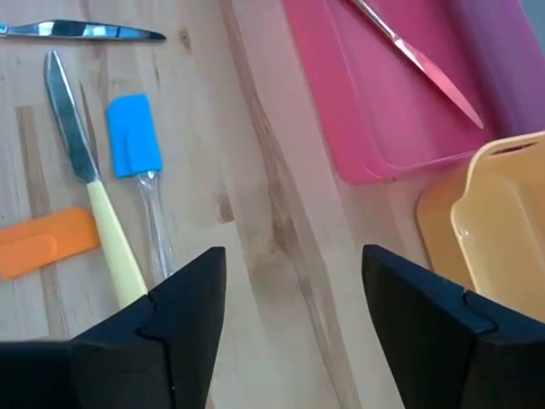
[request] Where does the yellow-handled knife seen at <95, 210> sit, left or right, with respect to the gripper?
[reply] Left.
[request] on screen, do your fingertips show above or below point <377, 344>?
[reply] Above.
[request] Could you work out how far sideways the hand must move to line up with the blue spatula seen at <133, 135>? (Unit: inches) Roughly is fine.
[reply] Left by 4 in.
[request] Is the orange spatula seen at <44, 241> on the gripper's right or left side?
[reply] Left.
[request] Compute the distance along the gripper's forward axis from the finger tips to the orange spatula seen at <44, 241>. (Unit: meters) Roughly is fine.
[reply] 0.11 m.
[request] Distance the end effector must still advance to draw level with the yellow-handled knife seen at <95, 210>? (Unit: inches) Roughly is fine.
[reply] 5 in.
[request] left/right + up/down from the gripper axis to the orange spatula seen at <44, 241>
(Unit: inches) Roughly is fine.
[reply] Left by 6 in, then down by 2 in.
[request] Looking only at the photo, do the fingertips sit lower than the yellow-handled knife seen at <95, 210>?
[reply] Yes.
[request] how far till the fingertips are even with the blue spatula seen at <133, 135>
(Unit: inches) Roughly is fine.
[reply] 7 in.
